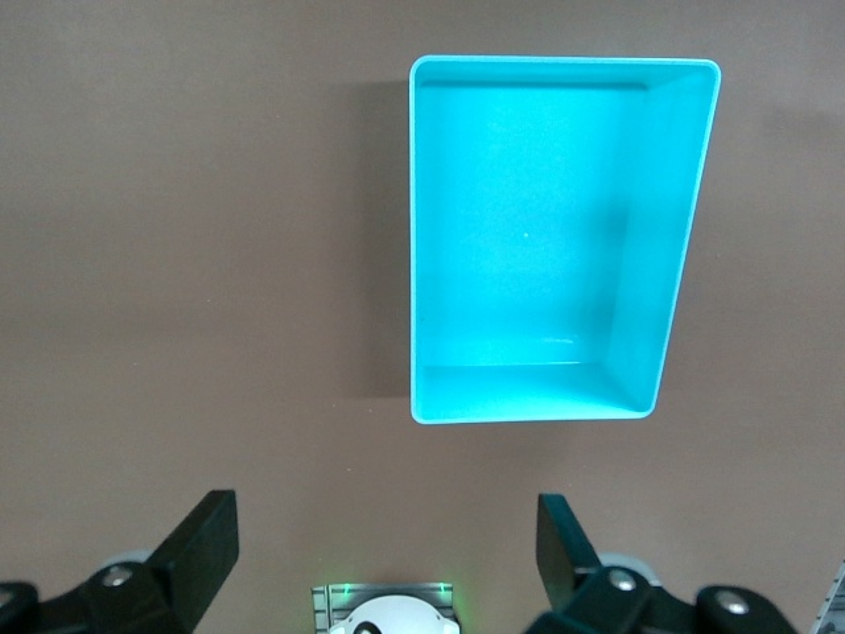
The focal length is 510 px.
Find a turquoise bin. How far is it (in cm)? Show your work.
Position in the image: (667, 238)
Edges: (411, 239), (688, 239)
Size in the image = 688 − 411 = 277 px
Physical size ≈ 26.0 cm
Depth = focal length × physical size / size in the image = 510 × 26.0 / 277 = 47.9 cm
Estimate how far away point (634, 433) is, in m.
0.634
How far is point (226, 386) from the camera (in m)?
0.579
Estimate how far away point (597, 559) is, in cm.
11.5
